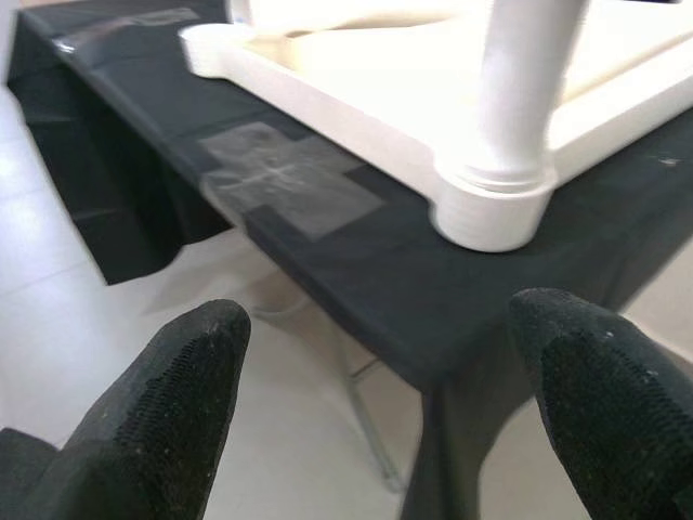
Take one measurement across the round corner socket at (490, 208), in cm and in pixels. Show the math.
True size ≈ 5.6 cm
Edge pixels: (433, 207), (544, 210)
Size in pixels = √((544 - 433)² + (210 - 207)²) = 111 px
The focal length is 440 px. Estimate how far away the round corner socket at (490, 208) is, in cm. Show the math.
Depth = focal length · true size / size in pixels = 440 · 5.6 / 111 = 22.2 cm
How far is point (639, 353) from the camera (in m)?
0.07
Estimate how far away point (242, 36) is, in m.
0.38
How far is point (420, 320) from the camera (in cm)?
19.7
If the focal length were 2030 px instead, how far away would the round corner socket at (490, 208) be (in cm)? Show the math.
Depth = focal length · true size / size in pixels = 2030 · 5.6 / 111 = 102.4 cm
